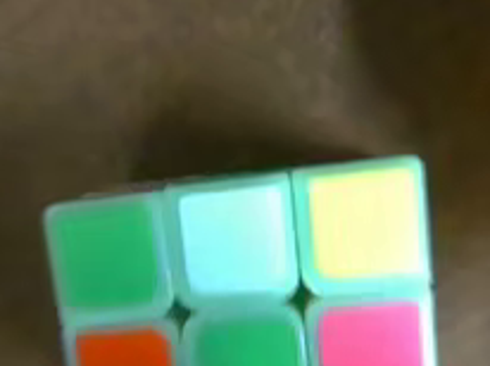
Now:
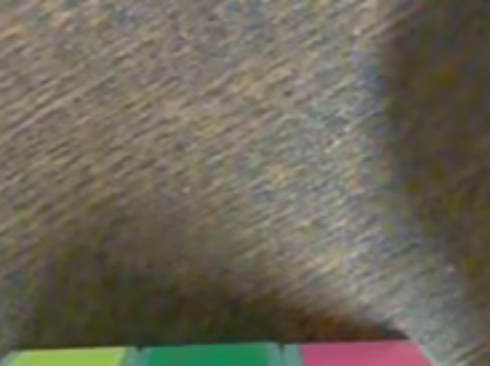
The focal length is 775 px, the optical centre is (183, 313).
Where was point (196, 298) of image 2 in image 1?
[240, 143]
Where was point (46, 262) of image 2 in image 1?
[146, 128]
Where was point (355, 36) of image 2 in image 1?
out of view
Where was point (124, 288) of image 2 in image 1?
[195, 141]
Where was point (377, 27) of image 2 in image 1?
out of view
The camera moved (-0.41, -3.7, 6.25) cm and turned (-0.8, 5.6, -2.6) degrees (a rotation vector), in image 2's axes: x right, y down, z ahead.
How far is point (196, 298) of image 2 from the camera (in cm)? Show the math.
In image 1: (240, 143)
Lens distortion: small
Without the rotation = (240, 143) rotated by (0.8, -5.6, 2.6) degrees = (172, 133)
Disparity in y = 133 - 298 = -165 px
Pixels from centre = 133 - 313 = -180 px
Depth = (focal length * move down - pixels from centre * move ahead) / disparity = (775 * (-3.7) - (-180) * 6.25) / (-165) = (-2867.5 - (-1125)) / (-165) = -1742.5 / (-165) = 10.6 cm
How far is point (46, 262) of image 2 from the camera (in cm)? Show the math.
In image 1: (146, 128)
Lens distortion: small
Without the rotation = (146, 128) rotated by (0.8, -5.6, 2.6) degrees = (78, 112)
Disparity in y = 112 - 262 = -150 px
Pixels from centre = 112 - 313 = -201 px
Depth = (focal length * move down - pixels from centre * move ahead) / disparity = (775 * (-3.7) - (-201) * 6.25) / (-150) = (-2867.5 - (-1256.25)) / (-150) = -1611.25 / (-150) = 10.7 cm
